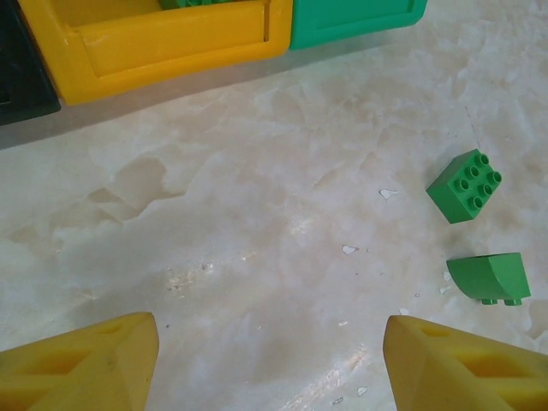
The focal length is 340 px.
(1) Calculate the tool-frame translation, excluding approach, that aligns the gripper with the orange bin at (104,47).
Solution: 2.7 in to the left, 2.8 in up.
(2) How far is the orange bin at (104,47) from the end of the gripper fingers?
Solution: 5.1 in.
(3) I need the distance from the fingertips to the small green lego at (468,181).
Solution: 7.9 in.
